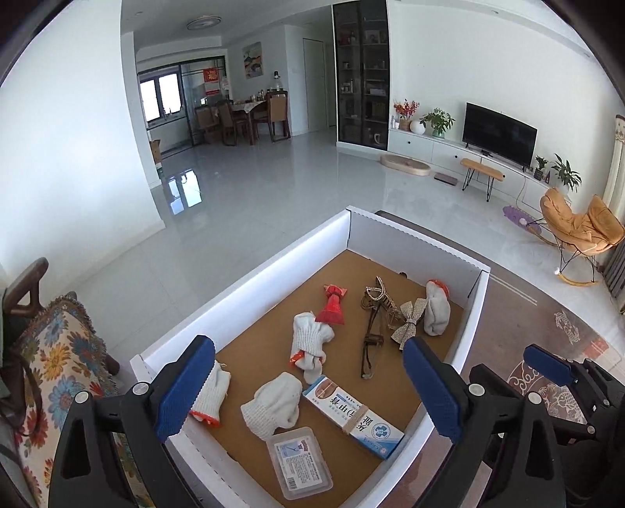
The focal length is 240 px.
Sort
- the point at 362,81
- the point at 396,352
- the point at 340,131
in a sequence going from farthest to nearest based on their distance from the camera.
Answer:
the point at 340,131, the point at 362,81, the point at 396,352

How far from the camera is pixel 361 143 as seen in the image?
2.97 metres

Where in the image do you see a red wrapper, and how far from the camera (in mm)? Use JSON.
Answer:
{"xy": [332, 307], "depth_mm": 346}

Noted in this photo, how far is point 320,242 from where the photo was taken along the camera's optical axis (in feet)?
1.41

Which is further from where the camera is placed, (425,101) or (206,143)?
(206,143)

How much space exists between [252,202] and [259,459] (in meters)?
1.95

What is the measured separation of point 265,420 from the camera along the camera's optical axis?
239 millimetres

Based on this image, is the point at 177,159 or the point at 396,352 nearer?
the point at 396,352

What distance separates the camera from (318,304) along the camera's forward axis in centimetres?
40.7

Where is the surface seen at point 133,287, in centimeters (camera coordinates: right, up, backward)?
(-107.2, -9.8, -122.5)

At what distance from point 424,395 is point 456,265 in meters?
0.35

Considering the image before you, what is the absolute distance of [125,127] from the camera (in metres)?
1.09

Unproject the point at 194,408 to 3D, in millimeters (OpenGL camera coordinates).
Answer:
(-139, -172, -242)

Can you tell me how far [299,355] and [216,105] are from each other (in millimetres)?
4973

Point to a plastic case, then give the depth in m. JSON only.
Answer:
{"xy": [299, 463], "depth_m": 0.205}

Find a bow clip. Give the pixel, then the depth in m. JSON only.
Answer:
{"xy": [408, 328], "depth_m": 0.311}

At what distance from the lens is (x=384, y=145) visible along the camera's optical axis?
2752 mm

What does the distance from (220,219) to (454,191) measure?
226.9 centimetres

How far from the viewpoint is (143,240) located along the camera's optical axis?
160.0 centimetres

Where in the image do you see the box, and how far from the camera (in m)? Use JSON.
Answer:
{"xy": [250, 289], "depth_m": 0.346}

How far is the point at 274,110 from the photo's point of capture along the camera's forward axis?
3.35 m

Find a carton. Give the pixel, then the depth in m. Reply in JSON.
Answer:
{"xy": [352, 416], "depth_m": 0.246}
